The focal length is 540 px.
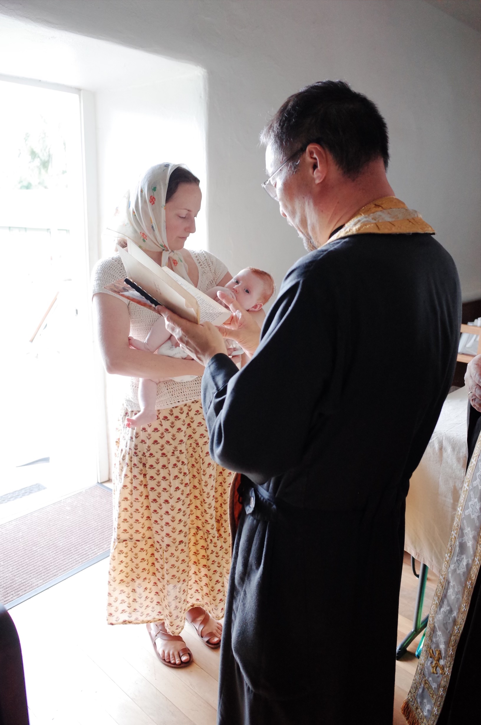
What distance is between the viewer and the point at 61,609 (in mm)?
2152

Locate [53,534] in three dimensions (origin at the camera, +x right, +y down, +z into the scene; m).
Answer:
(-0.92, 0.85, 2.65)

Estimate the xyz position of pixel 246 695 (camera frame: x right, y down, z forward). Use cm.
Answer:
(1, 70, 113)

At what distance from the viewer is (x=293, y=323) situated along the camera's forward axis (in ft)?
2.76

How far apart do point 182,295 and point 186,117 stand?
1.47 meters

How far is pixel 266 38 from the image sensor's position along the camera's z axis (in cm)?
239

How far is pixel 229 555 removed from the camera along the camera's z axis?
1.98 metres

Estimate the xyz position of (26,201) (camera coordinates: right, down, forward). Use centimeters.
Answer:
(-120, -90, 302)

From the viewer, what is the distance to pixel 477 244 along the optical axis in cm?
430

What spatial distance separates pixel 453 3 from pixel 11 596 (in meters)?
4.02

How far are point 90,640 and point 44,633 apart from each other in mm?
184

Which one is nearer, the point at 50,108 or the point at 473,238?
the point at 50,108

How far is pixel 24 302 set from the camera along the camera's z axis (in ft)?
11.6

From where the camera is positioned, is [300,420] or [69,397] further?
[69,397]

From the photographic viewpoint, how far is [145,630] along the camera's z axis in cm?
208

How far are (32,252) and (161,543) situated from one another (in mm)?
2106

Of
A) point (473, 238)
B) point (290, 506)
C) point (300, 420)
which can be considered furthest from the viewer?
point (473, 238)

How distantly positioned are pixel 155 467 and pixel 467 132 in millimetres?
3590

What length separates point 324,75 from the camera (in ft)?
8.86

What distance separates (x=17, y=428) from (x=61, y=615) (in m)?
1.91

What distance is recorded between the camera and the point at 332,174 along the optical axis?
956 millimetres

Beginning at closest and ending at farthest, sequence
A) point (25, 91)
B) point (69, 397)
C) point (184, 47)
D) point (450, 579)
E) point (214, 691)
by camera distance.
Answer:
point (450, 579), point (214, 691), point (184, 47), point (25, 91), point (69, 397)

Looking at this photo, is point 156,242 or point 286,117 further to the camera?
point 156,242
